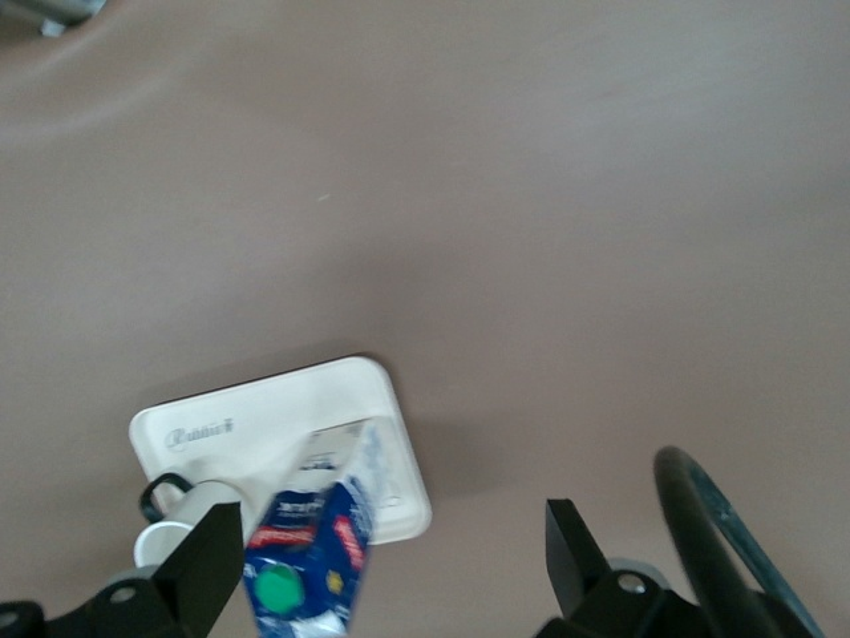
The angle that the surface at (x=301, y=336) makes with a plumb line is 90 deg.
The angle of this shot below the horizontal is 74 deg.
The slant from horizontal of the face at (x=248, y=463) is 1 deg.
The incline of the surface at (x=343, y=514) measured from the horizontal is 87 deg.
